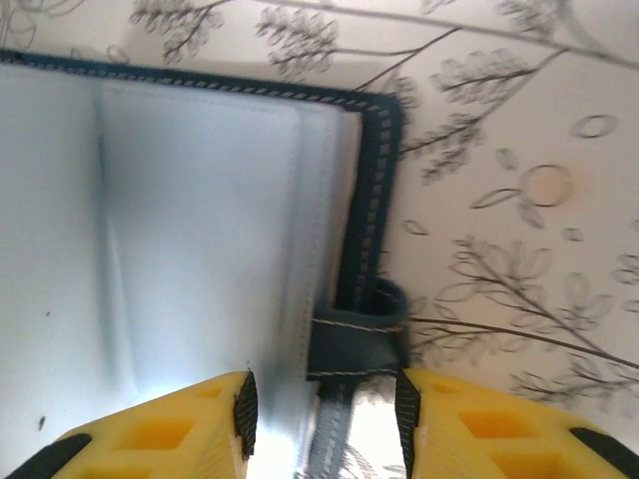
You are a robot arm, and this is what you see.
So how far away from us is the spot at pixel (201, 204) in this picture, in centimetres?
~9.1 centimetres
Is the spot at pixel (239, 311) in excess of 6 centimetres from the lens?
Yes
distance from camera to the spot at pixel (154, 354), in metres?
~0.106 metres
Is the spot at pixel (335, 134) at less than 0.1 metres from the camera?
Yes
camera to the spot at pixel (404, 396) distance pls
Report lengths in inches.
~3.4 inches
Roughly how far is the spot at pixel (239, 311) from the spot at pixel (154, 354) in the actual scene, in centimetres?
~3.1 centimetres
